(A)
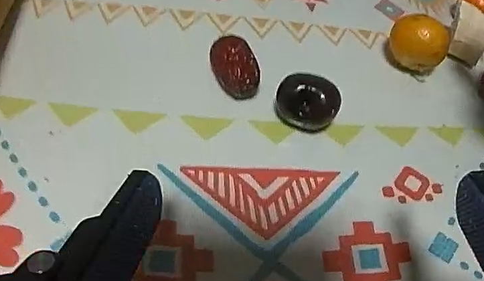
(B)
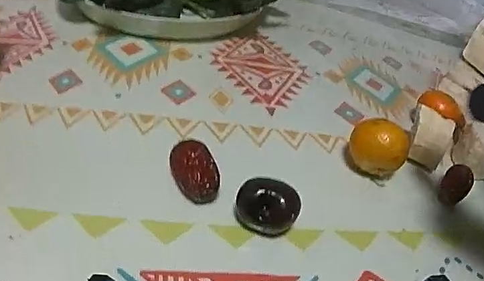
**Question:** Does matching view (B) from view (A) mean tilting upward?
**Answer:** Yes.

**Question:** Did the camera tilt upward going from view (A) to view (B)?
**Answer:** Yes.

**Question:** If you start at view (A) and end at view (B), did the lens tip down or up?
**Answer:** Up.

